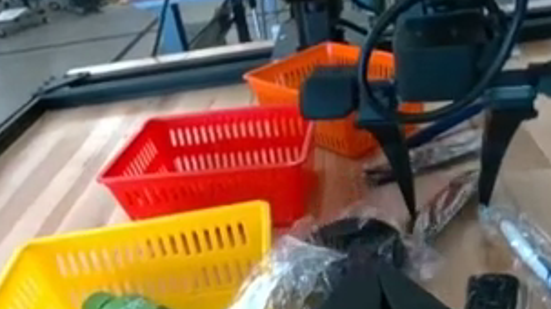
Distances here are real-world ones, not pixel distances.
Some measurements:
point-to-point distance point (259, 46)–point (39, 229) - 434 mm
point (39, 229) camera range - 511 mm
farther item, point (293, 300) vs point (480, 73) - Point (480, 73)
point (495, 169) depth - 379 mm
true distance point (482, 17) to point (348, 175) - 203 mm
